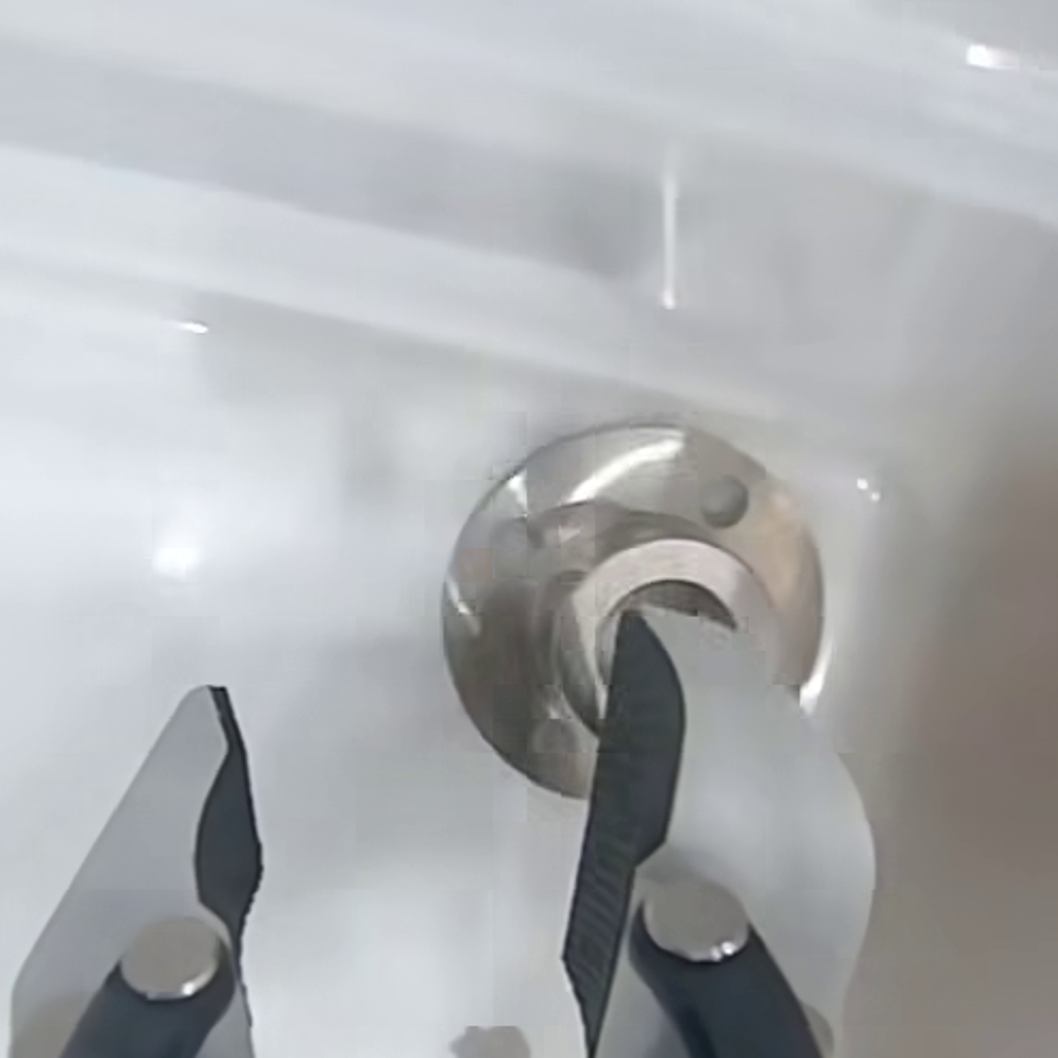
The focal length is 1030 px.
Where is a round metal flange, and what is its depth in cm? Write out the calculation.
Position in the image: (630, 513)
Edge pixels: (453, 677), (794, 504)
Span in pixels = √((794 - 453)² + (677 - 504)²) = 382 px
True span ≈ 5.8 cm
Depth = focal length · true span / span in pixels = 1030 · 5.8 / 382 = 15.6 cm
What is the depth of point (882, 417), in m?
0.159
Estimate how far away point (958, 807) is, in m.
0.170
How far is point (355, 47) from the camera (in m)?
0.141
